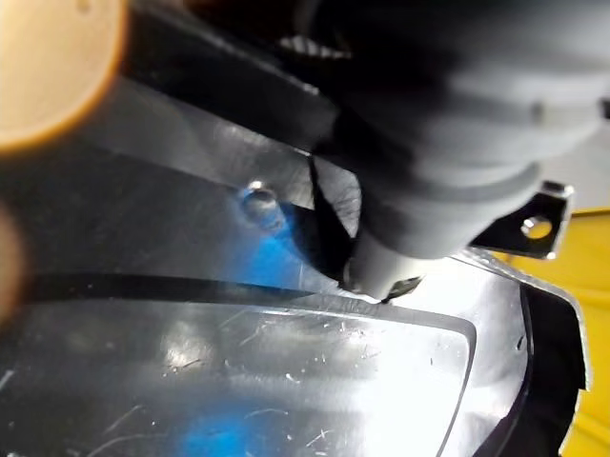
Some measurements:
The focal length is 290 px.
The camera sees the point at [114, 349] at a depth of 12.7 cm.
Of the two, the point at [404, 153] and the point at [76, 169], the one nearest the camera is the point at [404, 153].
Measured in 3D, the distance from the point at [273, 340] to the point at [404, 153] is 10.7 cm.
The distance from the camera to the point at [121, 308] is 12.8 cm.
The point at [382, 157] and the point at [114, 349] sit about 13.8 cm from each other.
